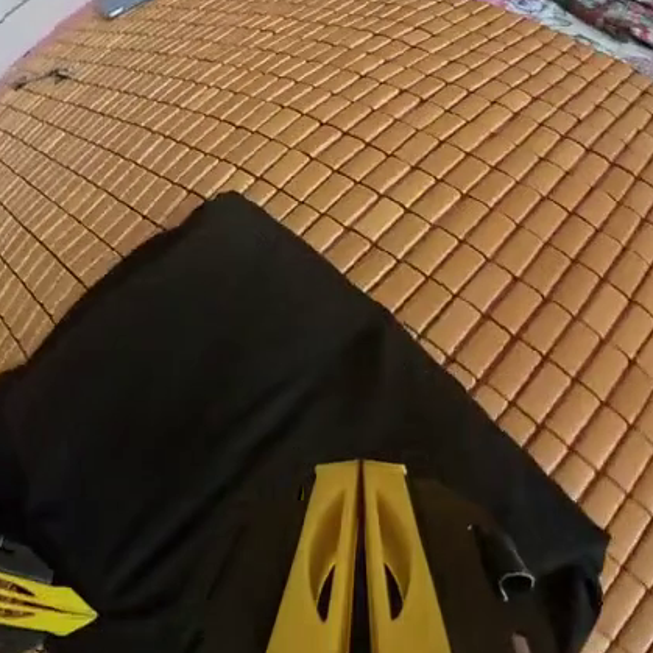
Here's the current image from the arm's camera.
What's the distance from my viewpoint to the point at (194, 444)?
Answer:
Maybe 26.0 centimetres.
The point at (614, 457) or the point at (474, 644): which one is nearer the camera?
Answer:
The nearer one is the point at (474, 644).
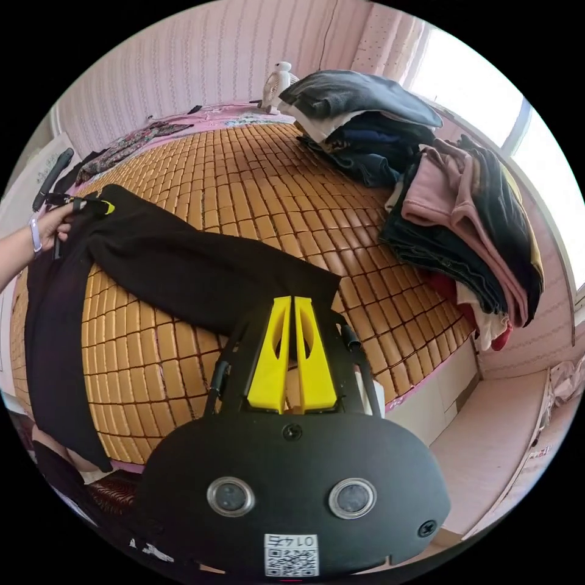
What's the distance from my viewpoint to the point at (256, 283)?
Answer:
Maybe 18.8 centimetres.
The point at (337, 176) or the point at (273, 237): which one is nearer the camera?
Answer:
The nearer one is the point at (273, 237).
